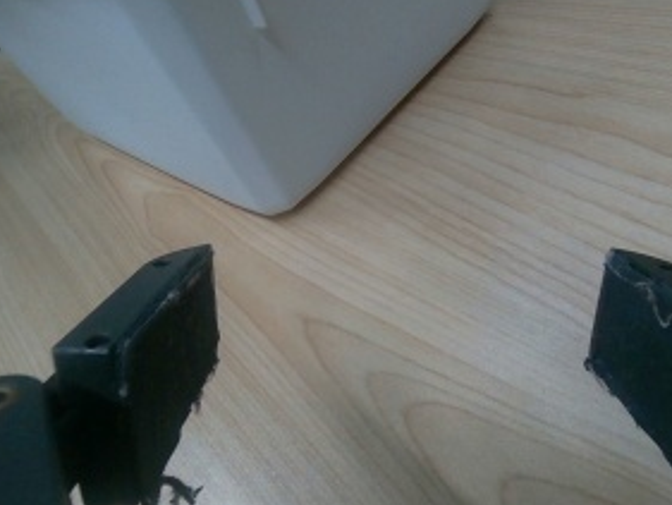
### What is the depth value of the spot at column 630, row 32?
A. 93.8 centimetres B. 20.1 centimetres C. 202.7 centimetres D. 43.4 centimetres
B

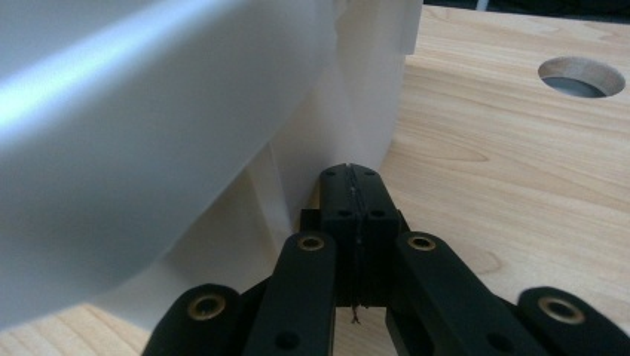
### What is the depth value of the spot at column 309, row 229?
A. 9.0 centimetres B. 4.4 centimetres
A

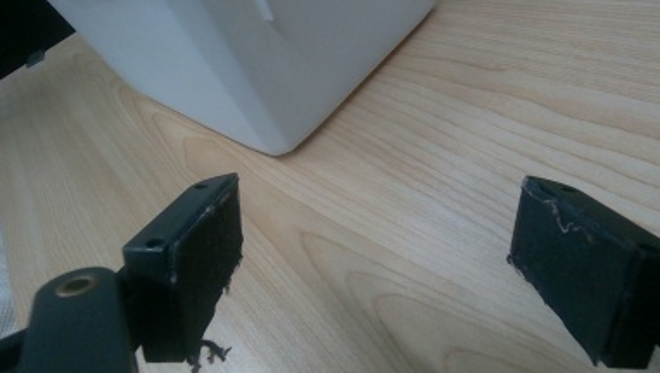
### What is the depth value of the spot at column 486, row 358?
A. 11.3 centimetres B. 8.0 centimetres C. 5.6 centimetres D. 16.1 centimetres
A

